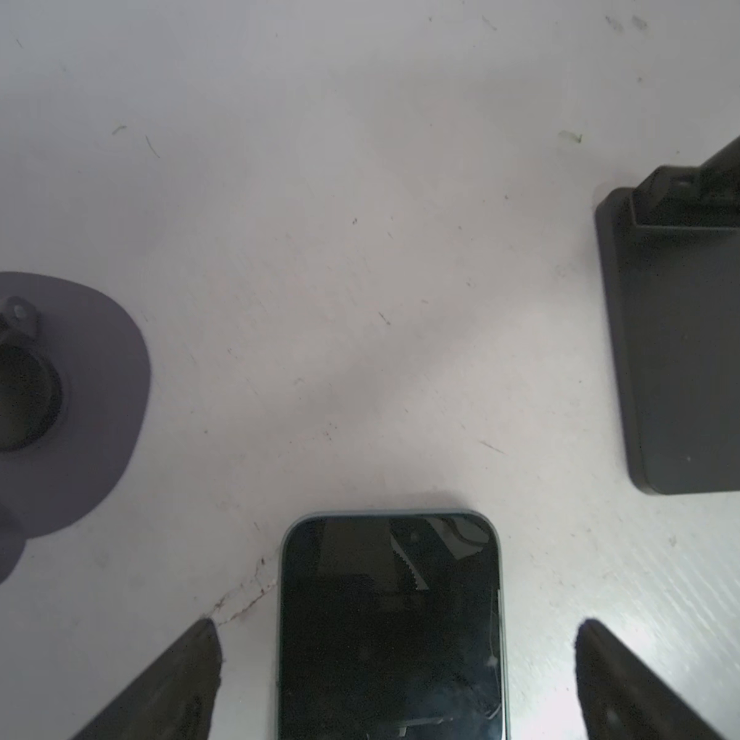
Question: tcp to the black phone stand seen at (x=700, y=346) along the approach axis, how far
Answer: 3.6in in the pointing direction.

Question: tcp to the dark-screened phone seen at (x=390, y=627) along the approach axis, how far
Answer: 1.0in in the pointing direction.

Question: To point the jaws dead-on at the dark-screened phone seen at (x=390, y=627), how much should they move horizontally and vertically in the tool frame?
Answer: It's 0.2in to the right and 1.4in down.

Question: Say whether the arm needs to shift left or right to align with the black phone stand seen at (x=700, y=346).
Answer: The black phone stand seen at (x=700, y=346)? right.

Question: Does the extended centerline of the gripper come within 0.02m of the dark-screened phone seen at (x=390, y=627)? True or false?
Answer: False.

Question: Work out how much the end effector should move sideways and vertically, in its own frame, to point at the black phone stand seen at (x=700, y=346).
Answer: Move 5.0in to the right and 1.2in up.

